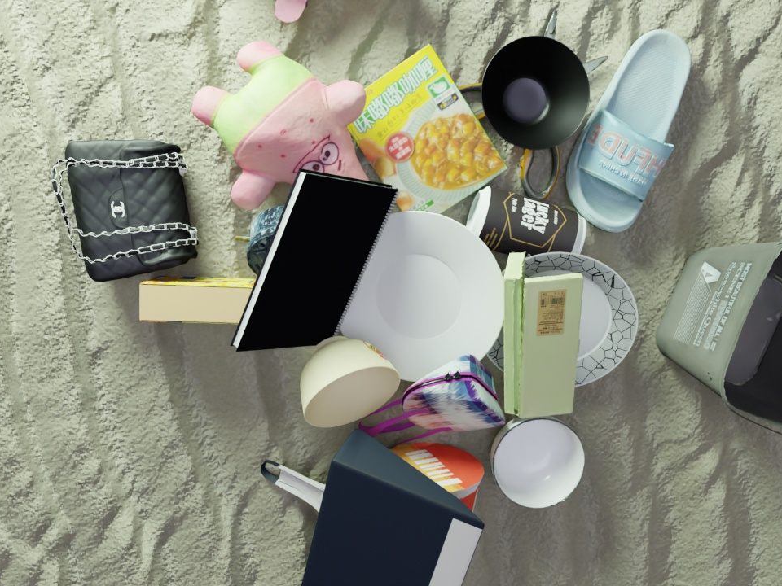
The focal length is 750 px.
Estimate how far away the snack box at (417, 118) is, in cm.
86.7
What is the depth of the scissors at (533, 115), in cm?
88.8
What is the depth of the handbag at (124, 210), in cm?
81.2
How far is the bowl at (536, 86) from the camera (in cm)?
85.3
